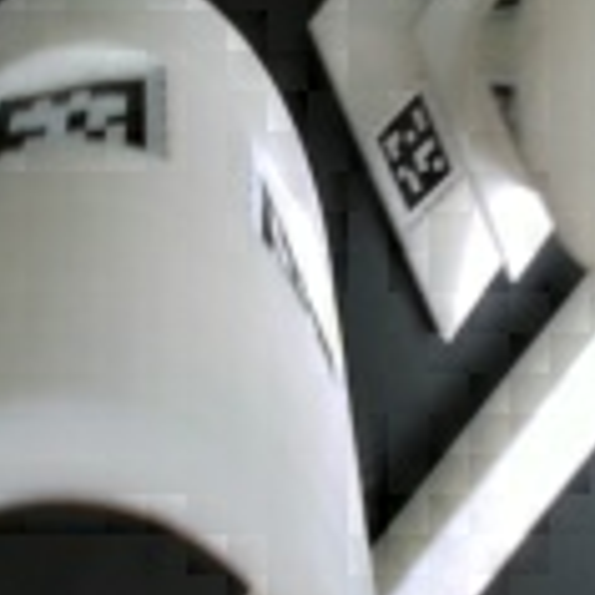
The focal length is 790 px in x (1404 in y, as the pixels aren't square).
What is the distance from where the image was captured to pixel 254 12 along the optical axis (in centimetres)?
28.6

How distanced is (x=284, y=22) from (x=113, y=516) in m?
0.120

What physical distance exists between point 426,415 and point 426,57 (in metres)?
0.098

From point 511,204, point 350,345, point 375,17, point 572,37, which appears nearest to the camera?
point 572,37

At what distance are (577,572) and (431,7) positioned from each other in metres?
0.163

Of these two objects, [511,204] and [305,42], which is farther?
[305,42]

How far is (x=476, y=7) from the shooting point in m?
0.230

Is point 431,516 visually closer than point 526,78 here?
No

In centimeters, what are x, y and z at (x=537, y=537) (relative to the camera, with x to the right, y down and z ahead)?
(9.8, 5.5, 32.2)

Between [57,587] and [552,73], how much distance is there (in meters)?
0.209

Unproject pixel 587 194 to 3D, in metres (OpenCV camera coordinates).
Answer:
(0.062, -0.012, 0.169)

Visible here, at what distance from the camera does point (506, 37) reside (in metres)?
0.206

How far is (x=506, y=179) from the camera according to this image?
240mm

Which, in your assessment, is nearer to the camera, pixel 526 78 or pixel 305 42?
pixel 526 78

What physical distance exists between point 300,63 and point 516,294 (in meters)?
0.099

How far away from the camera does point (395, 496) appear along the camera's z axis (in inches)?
12.23

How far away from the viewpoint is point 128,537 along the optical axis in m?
0.297

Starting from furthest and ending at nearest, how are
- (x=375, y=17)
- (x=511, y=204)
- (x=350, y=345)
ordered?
(x=350, y=345) → (x=375, y=17) → (x=511, y=204)

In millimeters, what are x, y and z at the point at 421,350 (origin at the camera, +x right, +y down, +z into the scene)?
(48, 12, 307)

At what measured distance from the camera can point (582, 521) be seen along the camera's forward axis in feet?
1.064

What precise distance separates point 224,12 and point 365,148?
0.057 metres

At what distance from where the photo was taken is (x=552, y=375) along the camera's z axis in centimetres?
29.0

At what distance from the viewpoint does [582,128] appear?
0.545 feet
